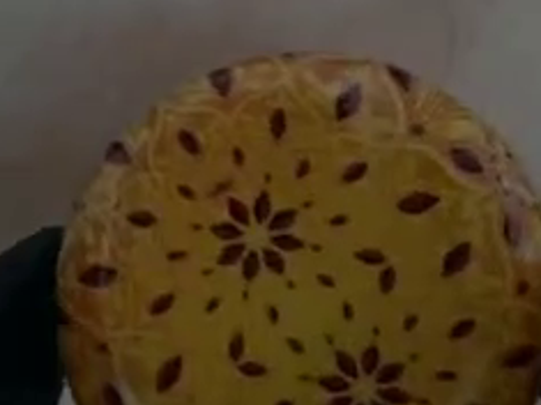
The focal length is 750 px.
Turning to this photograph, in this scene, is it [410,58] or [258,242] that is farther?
[410,58]

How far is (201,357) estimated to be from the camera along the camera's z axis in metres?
0.086

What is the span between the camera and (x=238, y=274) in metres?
0.086

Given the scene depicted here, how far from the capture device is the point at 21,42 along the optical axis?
11.8cm

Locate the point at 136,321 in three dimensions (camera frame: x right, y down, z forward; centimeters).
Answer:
(-1.5, 1.3, 8.5)

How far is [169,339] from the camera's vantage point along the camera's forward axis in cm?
8.6

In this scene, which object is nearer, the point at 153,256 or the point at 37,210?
the point at 153,256

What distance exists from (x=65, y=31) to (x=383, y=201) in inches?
2.46

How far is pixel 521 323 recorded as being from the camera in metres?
0.089

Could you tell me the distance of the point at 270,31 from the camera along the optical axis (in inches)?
4.79

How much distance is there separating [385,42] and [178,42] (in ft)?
0.113

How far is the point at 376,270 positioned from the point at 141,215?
2.8 centimetres

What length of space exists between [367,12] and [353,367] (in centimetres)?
6.2

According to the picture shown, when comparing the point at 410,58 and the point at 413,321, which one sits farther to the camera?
the point at 410,58

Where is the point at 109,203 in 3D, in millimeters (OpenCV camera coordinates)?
(-19, 0, 85)

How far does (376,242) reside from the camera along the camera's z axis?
0.285 feet

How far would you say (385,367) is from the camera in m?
0.088

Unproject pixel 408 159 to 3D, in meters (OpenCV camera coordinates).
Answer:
(0.016, -0.005, 0.086)

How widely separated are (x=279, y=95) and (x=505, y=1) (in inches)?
2.32

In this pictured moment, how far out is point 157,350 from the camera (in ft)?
0.280

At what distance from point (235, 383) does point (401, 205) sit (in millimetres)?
28
